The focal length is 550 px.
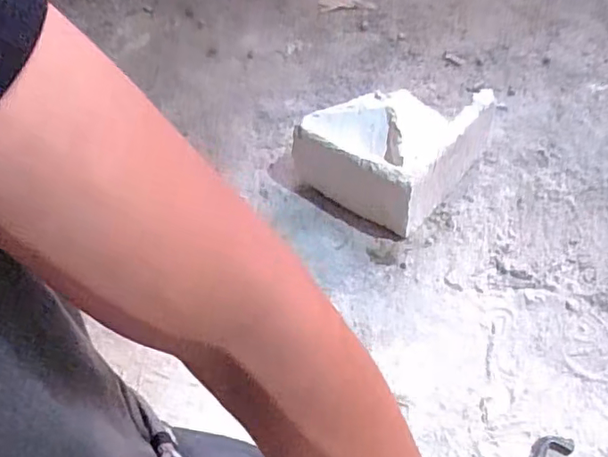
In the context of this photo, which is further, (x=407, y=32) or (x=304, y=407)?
(x=407, y=32)

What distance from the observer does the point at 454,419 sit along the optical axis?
1.786ft

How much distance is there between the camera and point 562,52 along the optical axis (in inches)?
35.47

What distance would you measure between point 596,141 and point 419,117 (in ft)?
0.91

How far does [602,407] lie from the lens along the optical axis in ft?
1.77

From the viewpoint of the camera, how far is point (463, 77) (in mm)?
874

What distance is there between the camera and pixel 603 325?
1.959ft

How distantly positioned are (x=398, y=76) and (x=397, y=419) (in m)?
0.72

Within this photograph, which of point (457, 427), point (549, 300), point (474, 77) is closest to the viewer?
point (457, 427)

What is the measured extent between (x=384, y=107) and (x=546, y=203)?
0.24 m

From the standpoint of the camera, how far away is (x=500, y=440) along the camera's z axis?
52.7cm

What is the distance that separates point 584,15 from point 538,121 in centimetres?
31.3

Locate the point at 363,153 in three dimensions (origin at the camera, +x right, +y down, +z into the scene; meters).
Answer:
(0.068, -0.087, 0.637)

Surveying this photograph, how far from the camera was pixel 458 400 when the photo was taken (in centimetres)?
55.2

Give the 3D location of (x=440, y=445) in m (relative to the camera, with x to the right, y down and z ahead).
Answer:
(0.132, 0.210, 0.535)

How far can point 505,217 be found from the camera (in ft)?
2.29

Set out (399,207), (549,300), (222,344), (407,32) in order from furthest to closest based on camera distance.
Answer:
(407,32), (399,207), (549,300), (222,344)

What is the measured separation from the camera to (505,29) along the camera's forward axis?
0.95 meters

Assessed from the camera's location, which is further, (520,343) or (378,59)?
(378,59)

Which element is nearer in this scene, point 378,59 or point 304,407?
point 304,407

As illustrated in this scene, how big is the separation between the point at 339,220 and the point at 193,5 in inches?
23.60

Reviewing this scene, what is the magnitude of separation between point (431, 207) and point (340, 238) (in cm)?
12.0

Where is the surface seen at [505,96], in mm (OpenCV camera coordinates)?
(302, -198, 831)
